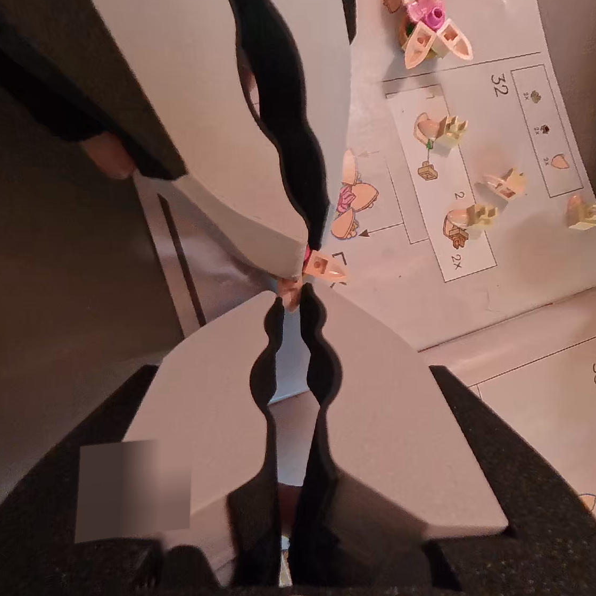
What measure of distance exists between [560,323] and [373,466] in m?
0.138

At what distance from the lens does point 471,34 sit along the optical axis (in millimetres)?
181

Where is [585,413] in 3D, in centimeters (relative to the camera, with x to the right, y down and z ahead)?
(11.6, 4.8, 17.0)

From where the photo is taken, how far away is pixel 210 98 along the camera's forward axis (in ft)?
0.291

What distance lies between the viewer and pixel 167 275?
0.463ft

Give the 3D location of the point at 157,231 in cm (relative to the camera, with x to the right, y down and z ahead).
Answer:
(-4.6, -2.1, 14.2)

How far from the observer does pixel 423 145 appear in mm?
170

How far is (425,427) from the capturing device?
0.078 meters

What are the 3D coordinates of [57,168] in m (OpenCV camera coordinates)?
(-0.075, -0.039, 0.137)

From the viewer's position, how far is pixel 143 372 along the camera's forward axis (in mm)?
90

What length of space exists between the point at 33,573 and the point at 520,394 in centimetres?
16.4

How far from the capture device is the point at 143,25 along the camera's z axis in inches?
3.01

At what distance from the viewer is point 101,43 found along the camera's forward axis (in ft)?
0.236

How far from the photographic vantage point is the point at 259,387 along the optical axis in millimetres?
95
